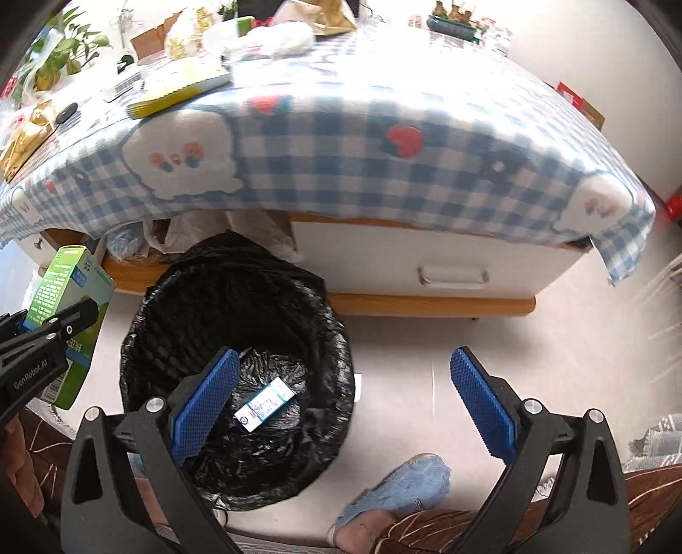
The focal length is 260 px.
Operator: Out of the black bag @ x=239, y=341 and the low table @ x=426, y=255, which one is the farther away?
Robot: black bag
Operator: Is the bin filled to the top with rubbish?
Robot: No, the bin is mostly empty.
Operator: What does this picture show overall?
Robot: A gripper's blue-padded jaws are in front of a black-lined bin on the floor, beside a cluttered piece of furniture with a drawer and a blue and white checked cloth, while another gripper at the left holds a green and white box.
